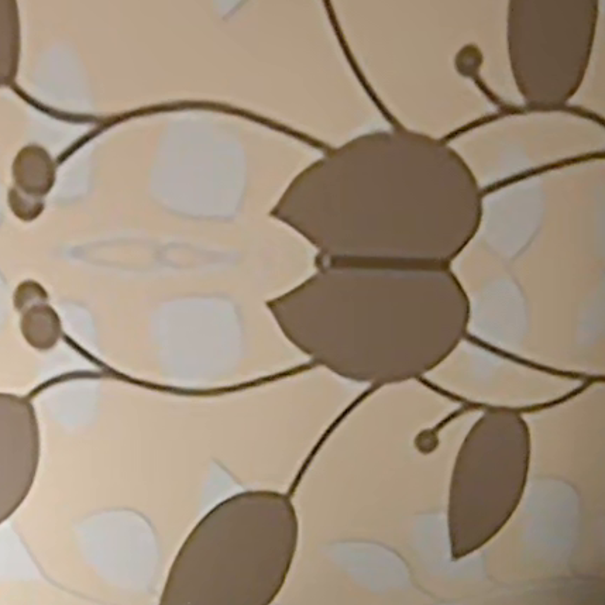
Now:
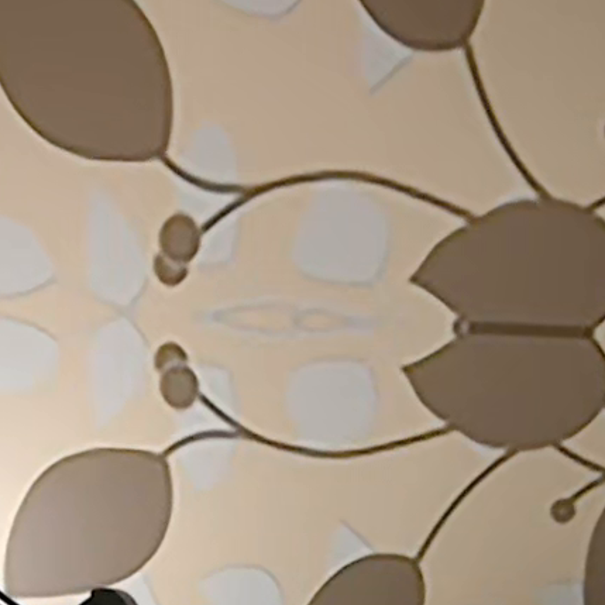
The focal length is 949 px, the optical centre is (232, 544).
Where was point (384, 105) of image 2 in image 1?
[237, 32]
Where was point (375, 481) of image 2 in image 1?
[244, 418]
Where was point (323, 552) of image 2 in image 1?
[196, 491]
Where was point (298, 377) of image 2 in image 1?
[162, 314]
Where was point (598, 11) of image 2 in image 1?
out of view
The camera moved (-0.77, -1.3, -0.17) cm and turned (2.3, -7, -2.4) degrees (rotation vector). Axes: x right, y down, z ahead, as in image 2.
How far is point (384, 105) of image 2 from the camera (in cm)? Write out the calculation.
Same point in image 1: (237, 32)
Lens distortion: small, but non-square pixels can throw off triangulation
Depth by eye: about 58.2 cm
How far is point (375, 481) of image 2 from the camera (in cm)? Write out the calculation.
Same point in image 1: (244, 418)
Lens distortion: small, but non-square pixels can throw off triangulation
Depth by eye: about 67.1 cm
